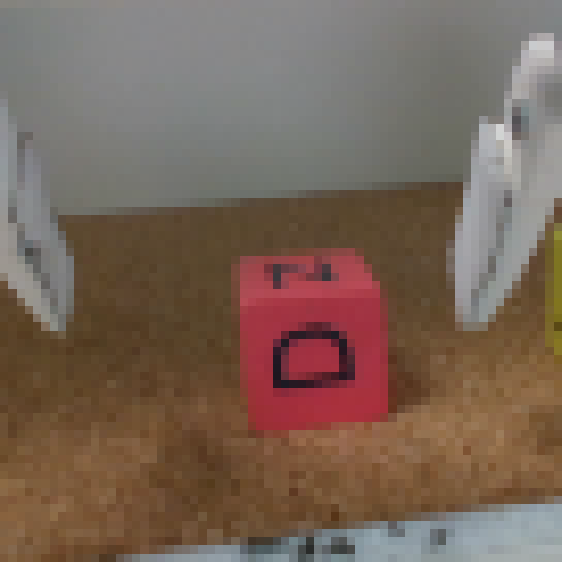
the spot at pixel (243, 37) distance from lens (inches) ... 18.2
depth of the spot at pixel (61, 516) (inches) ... 7.3
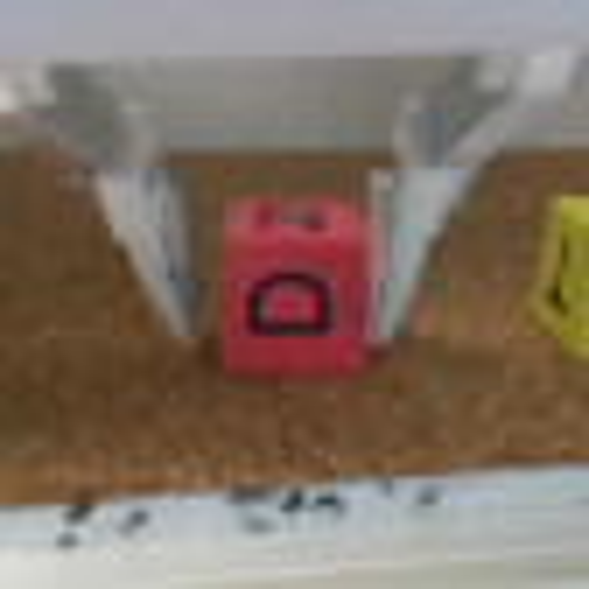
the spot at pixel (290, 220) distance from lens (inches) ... 7.1
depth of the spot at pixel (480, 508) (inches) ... 6.1
